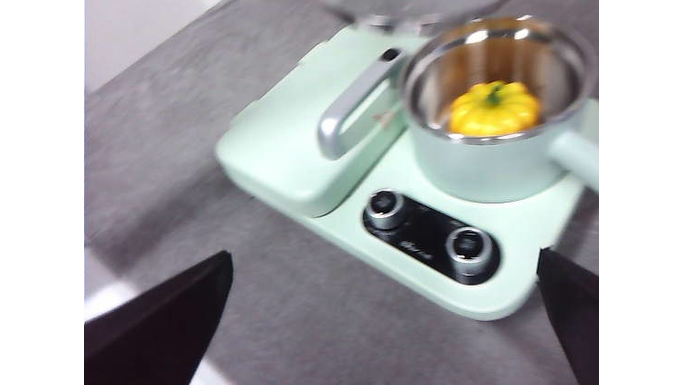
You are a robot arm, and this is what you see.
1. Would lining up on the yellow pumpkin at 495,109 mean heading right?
Yep.
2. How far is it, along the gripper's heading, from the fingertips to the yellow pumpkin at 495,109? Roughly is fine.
25 cm.
